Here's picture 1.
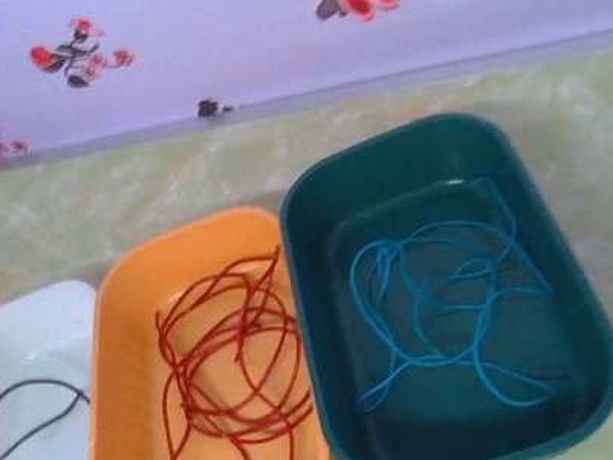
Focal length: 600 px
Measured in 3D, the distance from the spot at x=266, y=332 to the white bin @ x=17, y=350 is 25cm.
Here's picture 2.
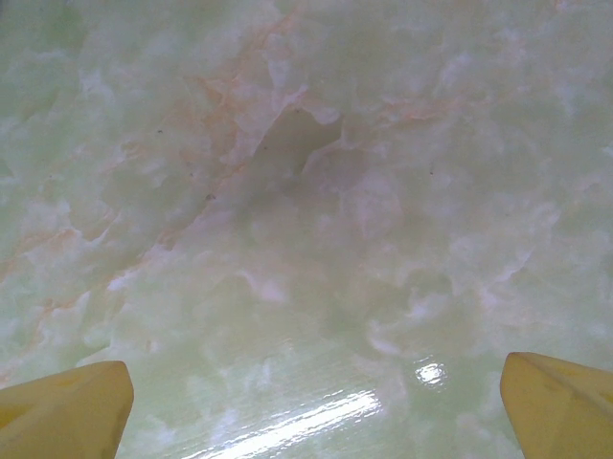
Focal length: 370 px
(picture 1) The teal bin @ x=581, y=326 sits 34cm from the camera.
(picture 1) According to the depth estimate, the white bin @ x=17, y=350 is 53cm from the camera.
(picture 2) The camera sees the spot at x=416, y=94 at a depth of 19cm.
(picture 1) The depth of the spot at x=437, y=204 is 46cm.
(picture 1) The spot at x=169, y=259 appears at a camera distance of 48cm.
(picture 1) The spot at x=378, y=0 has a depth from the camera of 53cm.
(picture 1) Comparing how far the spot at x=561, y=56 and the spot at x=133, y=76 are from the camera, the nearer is the spot at x=561, y=56.
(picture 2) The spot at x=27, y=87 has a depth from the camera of 19cm.
